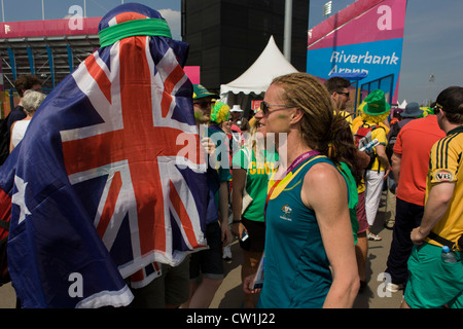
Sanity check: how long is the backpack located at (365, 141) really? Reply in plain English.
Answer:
Probably 0.43 m.
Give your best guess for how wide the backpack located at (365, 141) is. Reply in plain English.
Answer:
It measures about 0.29 m.
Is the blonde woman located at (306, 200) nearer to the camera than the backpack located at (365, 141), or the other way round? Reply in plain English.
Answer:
Looks like the blonde woman.
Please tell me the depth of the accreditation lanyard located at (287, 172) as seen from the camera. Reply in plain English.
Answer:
I'd estimate 1.32 m.
